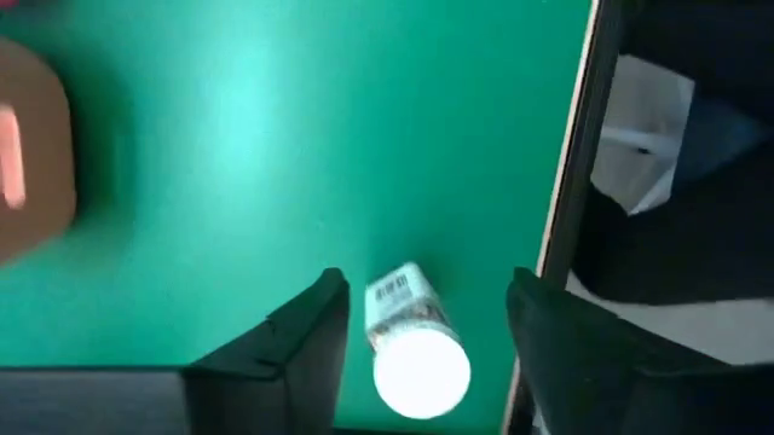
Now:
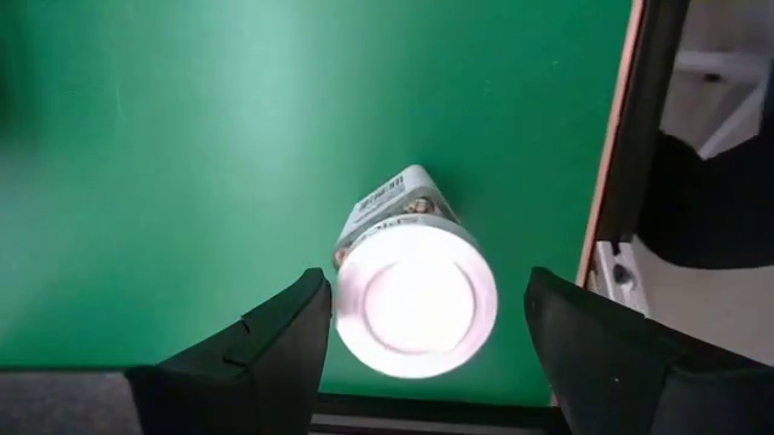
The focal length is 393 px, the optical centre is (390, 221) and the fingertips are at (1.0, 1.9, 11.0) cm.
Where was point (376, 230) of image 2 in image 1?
[399, 331]
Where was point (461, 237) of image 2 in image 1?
[455, 338]
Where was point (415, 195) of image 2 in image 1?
[421, 303]
